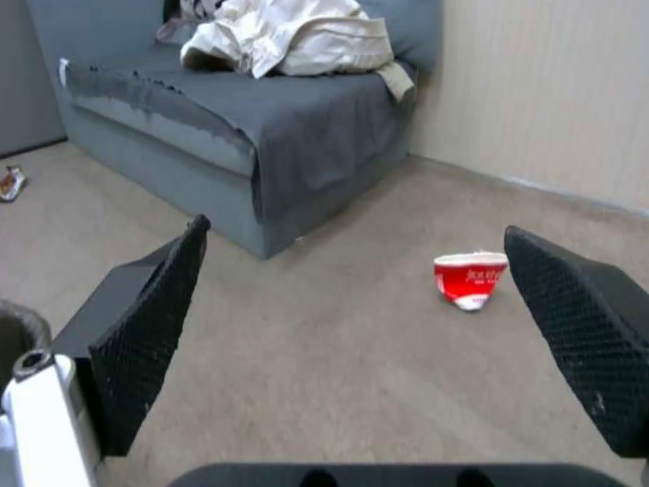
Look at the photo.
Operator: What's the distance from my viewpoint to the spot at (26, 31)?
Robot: Roughly 148.5 centimeters
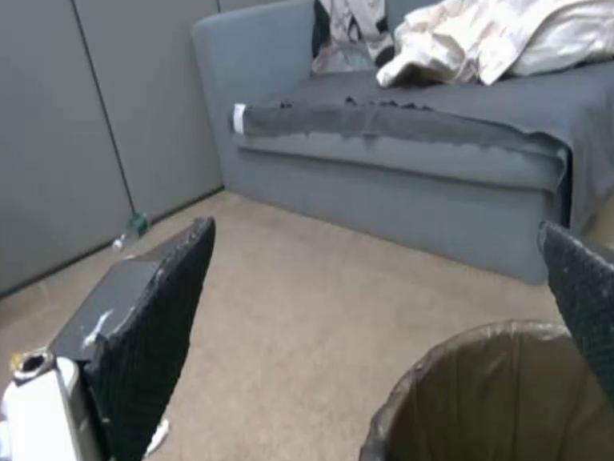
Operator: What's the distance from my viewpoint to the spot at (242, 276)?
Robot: Roughly 114.2 centimeters
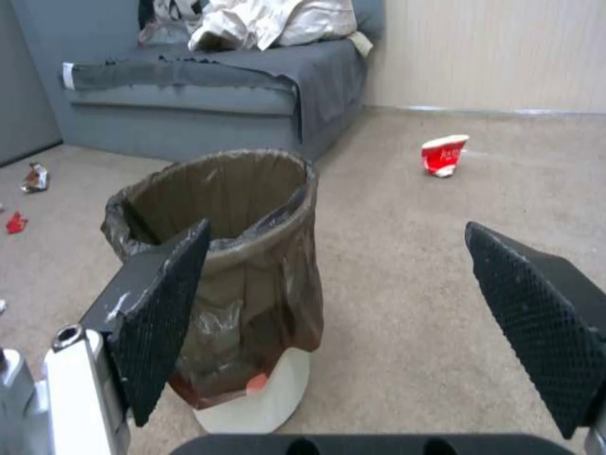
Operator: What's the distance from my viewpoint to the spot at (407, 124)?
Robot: Roughly 133.5 centimeters
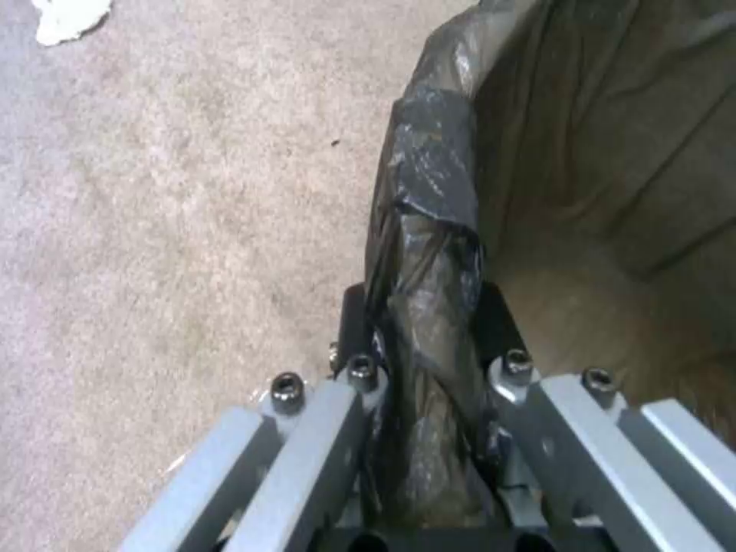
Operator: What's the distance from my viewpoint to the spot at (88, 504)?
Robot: Roughly 26.9 centimeters
